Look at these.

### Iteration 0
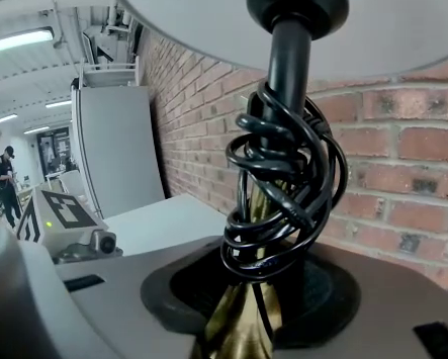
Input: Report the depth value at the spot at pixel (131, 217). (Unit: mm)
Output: 726 millimeters.
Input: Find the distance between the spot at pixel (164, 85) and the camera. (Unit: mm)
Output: 893 millimeters.
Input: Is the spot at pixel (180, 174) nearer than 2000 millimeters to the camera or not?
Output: Yes.
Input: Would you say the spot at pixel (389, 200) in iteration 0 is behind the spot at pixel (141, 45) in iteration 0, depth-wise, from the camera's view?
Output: No.

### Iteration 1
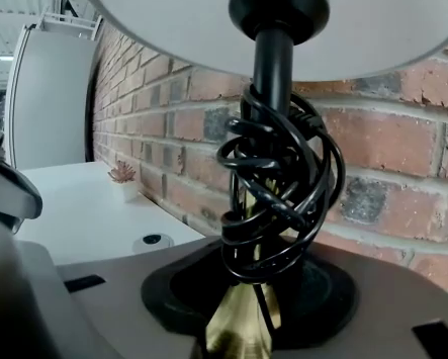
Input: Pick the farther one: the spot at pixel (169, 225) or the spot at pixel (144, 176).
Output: The spot at pixel (144, 176).
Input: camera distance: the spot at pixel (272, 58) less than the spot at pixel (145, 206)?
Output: Yes.
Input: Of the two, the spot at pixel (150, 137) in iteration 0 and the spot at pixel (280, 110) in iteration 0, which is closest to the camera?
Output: The spot at pixel (280, 110) in iteration 0.
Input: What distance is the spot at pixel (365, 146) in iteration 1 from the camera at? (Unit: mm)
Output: 92 millimeters.
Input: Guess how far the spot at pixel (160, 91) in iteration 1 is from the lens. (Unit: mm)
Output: 264 millimeters.
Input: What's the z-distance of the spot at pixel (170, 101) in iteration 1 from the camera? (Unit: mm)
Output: 246 millimeters.
